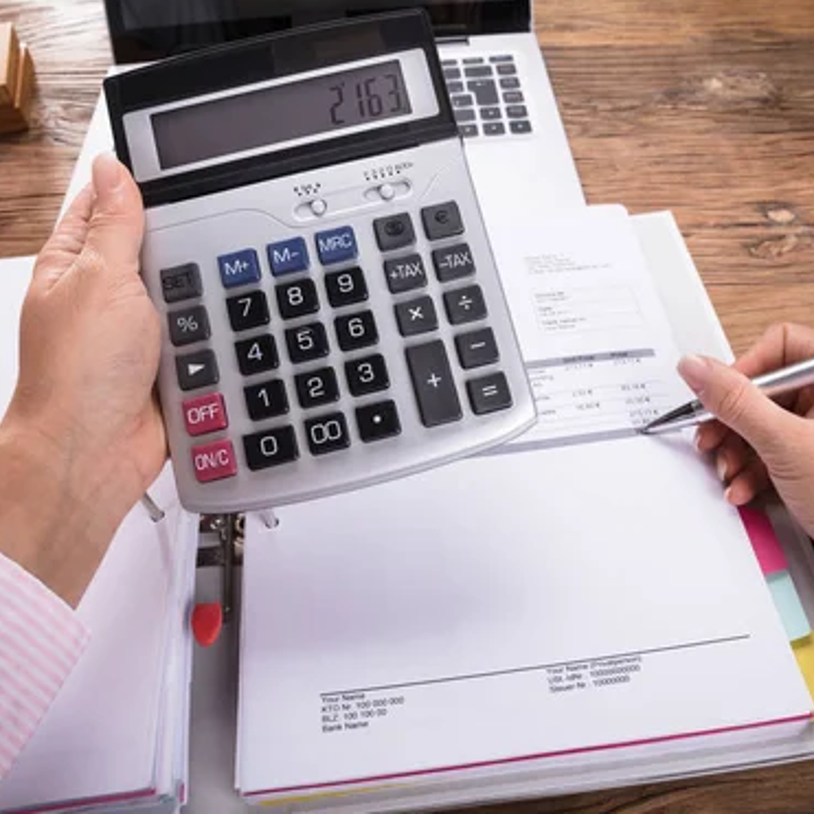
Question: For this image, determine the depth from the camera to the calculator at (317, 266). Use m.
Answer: Approximately 0.529 m.

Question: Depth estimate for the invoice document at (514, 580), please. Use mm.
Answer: Approximately 508 mm.

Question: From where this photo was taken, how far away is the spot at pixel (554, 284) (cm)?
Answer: Approximately 60.1 cm.

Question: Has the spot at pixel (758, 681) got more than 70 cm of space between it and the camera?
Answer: No.

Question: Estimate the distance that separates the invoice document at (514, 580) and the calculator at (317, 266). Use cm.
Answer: Approximately 15.0 cm.

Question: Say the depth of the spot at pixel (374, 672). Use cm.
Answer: Approximately 48.7 cm.

